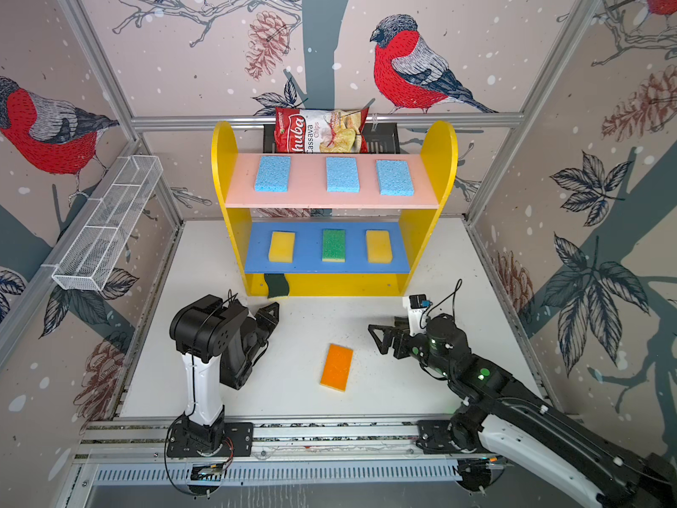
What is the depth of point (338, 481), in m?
0.698
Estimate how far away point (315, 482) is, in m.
0.694
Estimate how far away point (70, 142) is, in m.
0.745
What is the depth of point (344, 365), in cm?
84.7
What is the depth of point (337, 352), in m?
0.877
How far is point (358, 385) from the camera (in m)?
0.835
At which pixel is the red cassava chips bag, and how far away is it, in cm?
(297, 131), 88.6 cm
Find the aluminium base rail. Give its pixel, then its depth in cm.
(114, 451), 75.6 cm
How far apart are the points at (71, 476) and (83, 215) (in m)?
0.606
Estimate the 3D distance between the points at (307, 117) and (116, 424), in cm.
95.5
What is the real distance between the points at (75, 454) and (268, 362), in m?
0.492
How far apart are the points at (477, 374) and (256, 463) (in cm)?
53.3
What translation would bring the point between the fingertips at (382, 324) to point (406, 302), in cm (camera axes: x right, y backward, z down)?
3.6, 8.0, -7.2
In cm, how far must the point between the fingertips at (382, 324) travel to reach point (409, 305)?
11.5
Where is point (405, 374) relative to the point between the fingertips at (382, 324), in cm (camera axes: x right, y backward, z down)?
7.7, -5.3, 15.1
